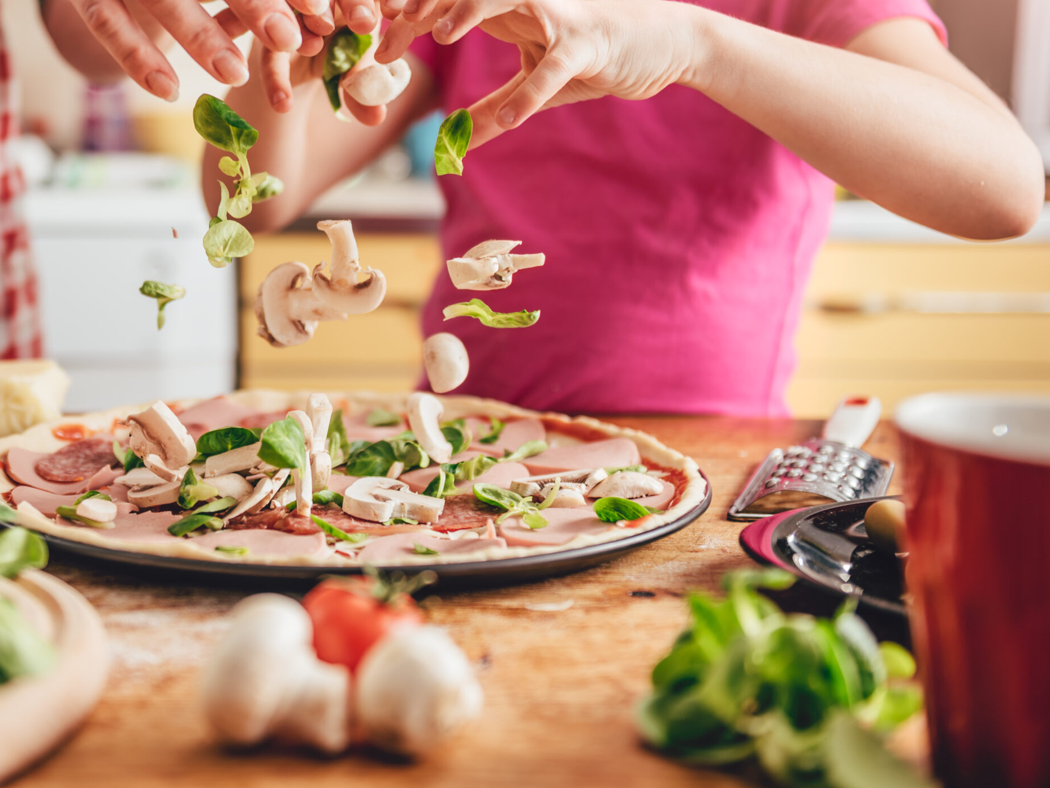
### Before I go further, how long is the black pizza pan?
I'd say 10.9 inches.

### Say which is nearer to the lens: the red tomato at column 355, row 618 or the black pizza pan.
Pretty sure it's the red tomato.

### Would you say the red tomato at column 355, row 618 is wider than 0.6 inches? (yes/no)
yes

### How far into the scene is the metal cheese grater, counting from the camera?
I'd estimate 28.3 inches.

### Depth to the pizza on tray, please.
Approximately 28.7 inches.

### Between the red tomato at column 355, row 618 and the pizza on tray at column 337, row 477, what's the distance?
I'd say 9.3 inches.

